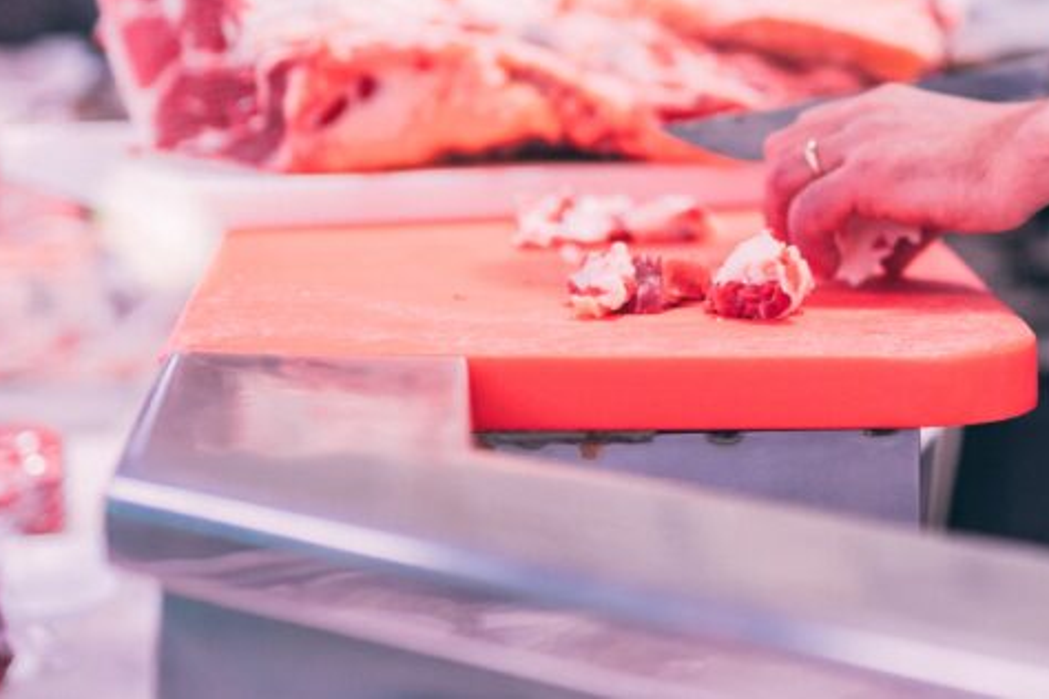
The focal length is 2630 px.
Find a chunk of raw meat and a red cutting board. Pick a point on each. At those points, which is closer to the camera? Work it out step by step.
Chunk of raw meat: at (487, 21), depth ≈ 154.6 cm
Red cutting board: at (618, 357), depth ≈ 110.1 cm
Depths: 110.1 < 154.6
Closer to the camera: red cutting board
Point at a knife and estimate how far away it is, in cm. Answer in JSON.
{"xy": [948, 82], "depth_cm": 146.4}
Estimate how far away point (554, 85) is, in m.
1.504
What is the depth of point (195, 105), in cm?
154.2
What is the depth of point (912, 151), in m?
1.232
